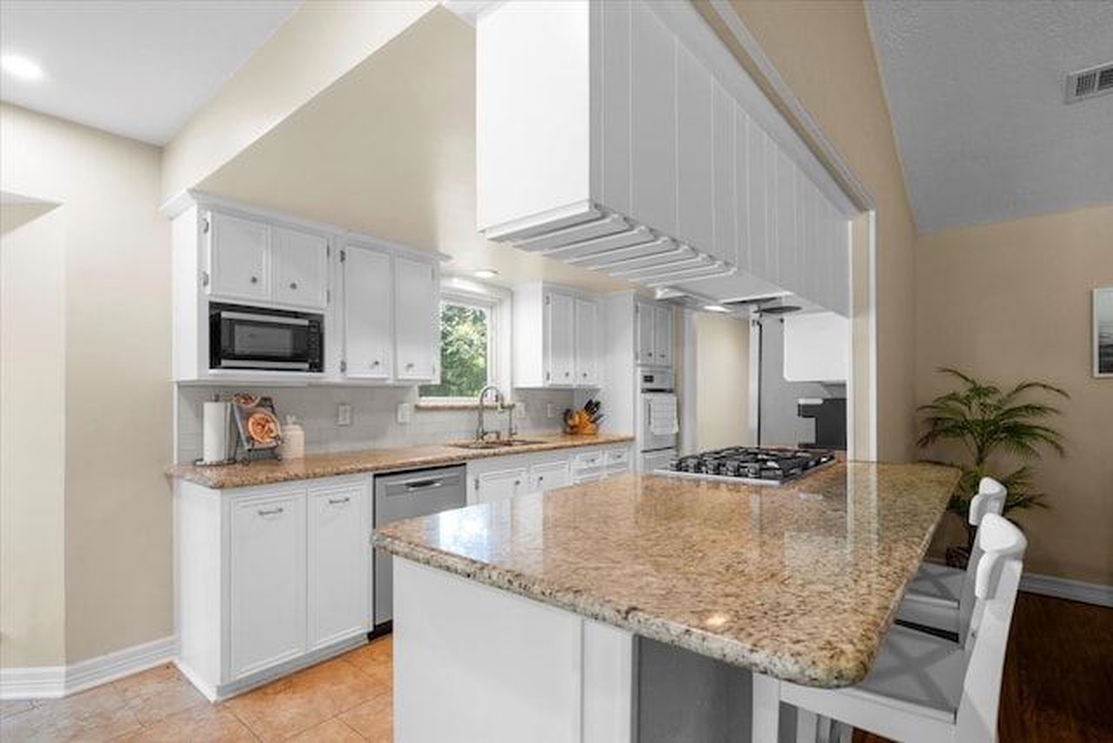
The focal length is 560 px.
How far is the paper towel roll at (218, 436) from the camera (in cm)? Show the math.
Opposite edges: (217, 400), (216, 464)
Actual span ≈ 31.5 cm
Span in the image = sqrt((217 - 216)^2 + (464 - 400)^2) = 64 px
Depth = focal length * actual span / span in the image = 560 * 31.5 / 64 = 275.6 cm
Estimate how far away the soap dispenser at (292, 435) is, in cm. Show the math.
Opposite edges: (292, 415), (292, 459)
Actual span ≈ 24.3 cm
Span in the image = 459 - 415 = 44 px
Depth = focal length * actual span / span in the image = 560 * 24.3 / 44 = 309.3 cm
